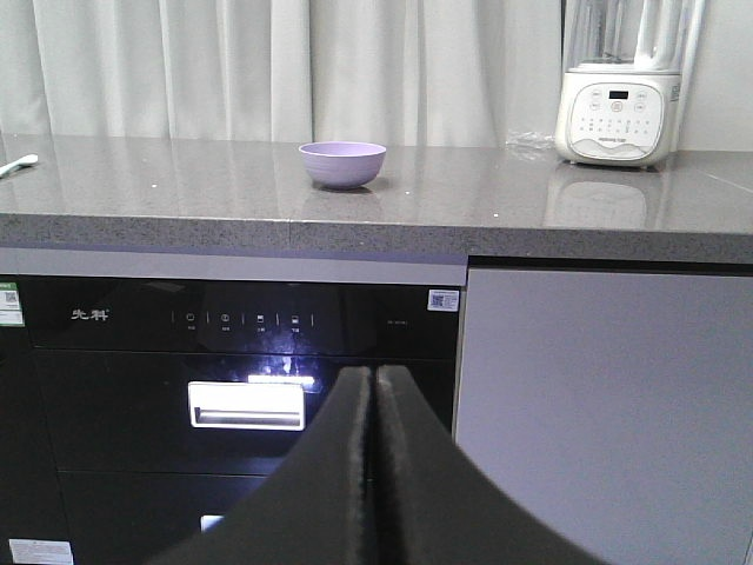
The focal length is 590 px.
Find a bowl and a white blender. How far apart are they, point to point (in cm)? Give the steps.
Bowl: at (335, 164), depth ≈ 83.4 cm
White blender: at (626, 61), depth ≈ 107.0 cm
Offset across the image ≈ 55.9 cm
Depth offset = 107.0 − 83.4 = 23.6 cm
Distance = √(offset across the image² + depth offset²) = √(55.9² + 23.6²) = 60.7 cm
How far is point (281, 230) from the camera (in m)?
0.72
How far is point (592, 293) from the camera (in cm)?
75.1
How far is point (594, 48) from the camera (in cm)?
115.0
